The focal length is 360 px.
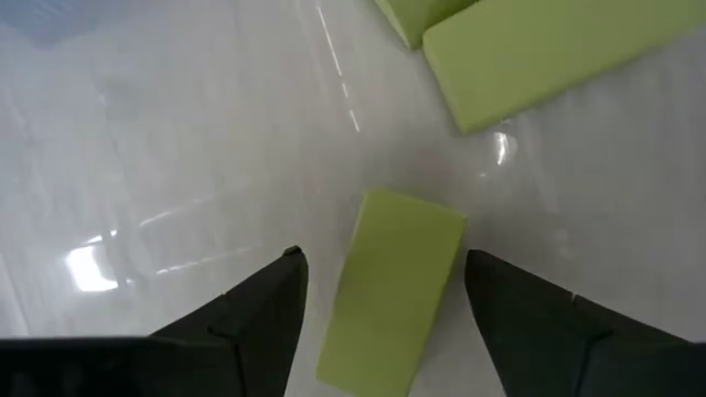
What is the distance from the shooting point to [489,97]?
0.303 ft

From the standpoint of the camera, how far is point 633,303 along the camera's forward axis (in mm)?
102

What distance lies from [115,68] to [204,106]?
37 mm

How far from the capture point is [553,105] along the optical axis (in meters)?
0.10

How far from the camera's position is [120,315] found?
0.435ft

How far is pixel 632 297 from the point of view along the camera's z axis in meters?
0.10

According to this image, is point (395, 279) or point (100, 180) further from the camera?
point (100, 180)

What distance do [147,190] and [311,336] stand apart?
7.7 cm

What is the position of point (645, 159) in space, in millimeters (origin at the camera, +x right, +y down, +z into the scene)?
(81, -12, 99)

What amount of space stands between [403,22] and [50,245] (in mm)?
151

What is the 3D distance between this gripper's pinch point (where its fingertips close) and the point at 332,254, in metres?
0.02

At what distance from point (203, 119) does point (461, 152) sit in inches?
3.36

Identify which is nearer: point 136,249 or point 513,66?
point 513,66

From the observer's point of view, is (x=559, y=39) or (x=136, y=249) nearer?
(x=559, y=39)

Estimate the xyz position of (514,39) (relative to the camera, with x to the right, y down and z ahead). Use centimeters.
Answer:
(3.9, -4.0, 8.8)

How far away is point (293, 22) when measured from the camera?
112mm

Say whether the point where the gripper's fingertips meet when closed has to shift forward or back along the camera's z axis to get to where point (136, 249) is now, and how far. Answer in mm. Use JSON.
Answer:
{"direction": "forward", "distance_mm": 19}

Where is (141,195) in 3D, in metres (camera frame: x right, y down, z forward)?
(-0.077, -0.002, 0.127)

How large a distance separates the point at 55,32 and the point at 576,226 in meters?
0.19

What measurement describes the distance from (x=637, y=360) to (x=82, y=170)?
0.17 m

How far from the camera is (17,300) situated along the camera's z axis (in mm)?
140

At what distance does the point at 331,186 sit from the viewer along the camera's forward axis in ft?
0.38

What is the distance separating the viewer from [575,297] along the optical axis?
2.91 inches

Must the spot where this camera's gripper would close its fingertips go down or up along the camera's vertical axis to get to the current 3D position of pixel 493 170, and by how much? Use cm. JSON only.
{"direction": "up", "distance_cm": 2.8}

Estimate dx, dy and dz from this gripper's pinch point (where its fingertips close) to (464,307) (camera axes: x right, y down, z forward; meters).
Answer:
(0.024, 0.014, 0.001)
